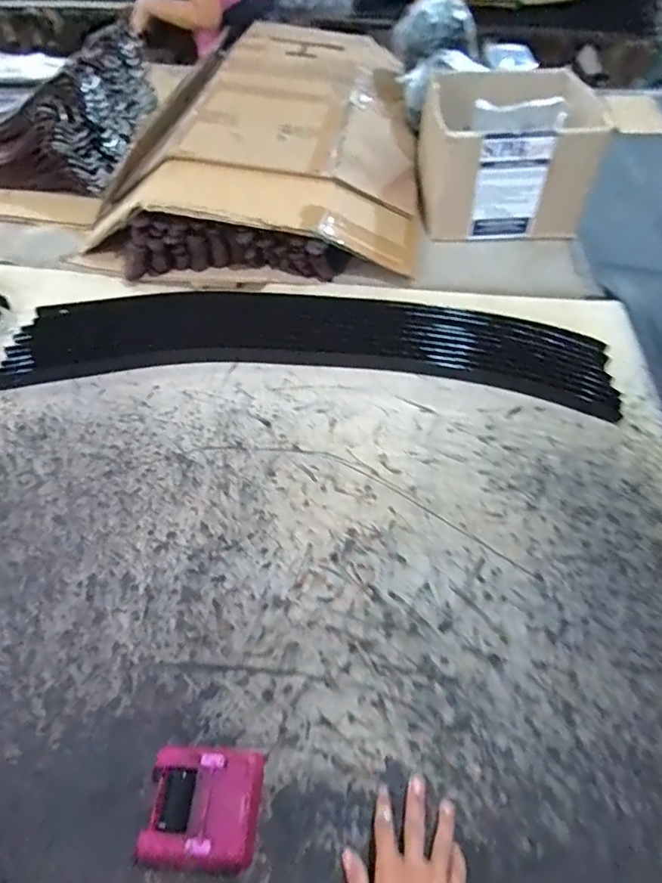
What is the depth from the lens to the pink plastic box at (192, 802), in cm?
55.3
